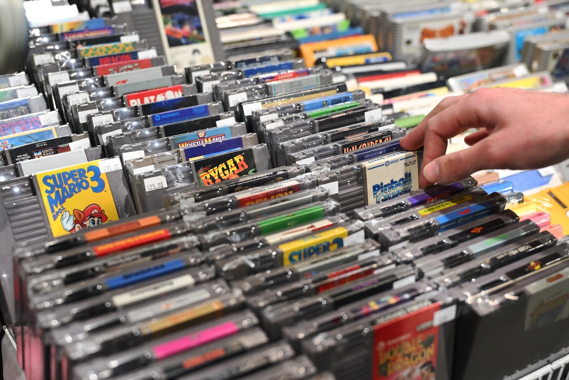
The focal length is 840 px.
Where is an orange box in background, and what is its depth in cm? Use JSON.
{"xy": [336, 45], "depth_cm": 131.5}
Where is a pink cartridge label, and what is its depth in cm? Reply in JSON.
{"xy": [194, 340], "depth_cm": 53.6}
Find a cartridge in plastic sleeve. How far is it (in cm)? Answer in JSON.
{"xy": [152, 326], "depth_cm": 54.3}
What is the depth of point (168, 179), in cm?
70.5
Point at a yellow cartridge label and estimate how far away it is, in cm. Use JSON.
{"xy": [313, 245], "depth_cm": 61.3}
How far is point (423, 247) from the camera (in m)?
0.619
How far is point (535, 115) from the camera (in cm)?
63.2
